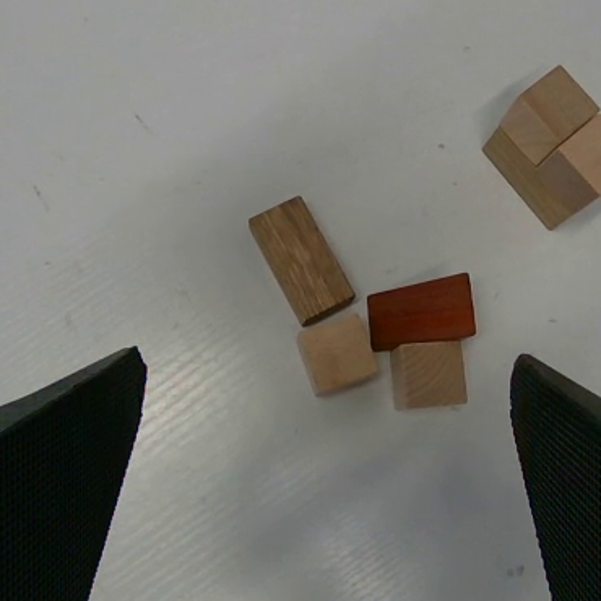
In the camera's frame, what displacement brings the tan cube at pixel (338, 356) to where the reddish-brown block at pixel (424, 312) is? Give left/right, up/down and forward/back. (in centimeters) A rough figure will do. 4 cm to the right, then 2 cm up, then 1 cm forward
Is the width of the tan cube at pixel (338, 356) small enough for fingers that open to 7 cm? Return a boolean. true
